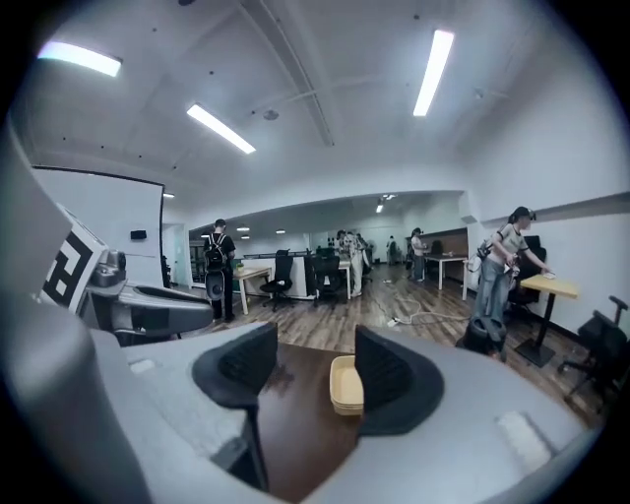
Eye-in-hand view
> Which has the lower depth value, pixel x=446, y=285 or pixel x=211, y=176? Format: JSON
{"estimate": "pixel x=446, y=285"}
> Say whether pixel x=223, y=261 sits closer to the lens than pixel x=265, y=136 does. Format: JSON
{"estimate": true}
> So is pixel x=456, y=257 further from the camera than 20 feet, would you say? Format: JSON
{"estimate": false}
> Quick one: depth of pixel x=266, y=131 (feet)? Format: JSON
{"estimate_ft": 7.7}
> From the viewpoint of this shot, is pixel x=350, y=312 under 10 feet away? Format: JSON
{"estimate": true}
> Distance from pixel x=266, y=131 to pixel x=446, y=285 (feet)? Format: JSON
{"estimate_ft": 17.4}
